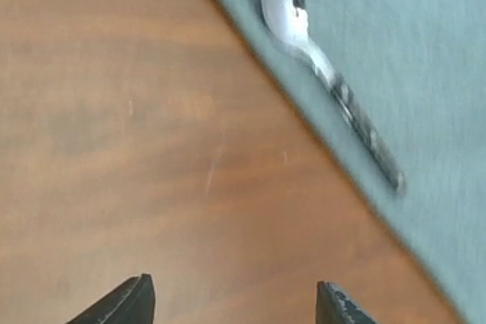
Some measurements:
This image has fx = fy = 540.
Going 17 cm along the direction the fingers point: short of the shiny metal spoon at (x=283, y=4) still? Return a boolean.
true
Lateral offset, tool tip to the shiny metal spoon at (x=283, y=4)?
From here, 2.4 cm to the right.
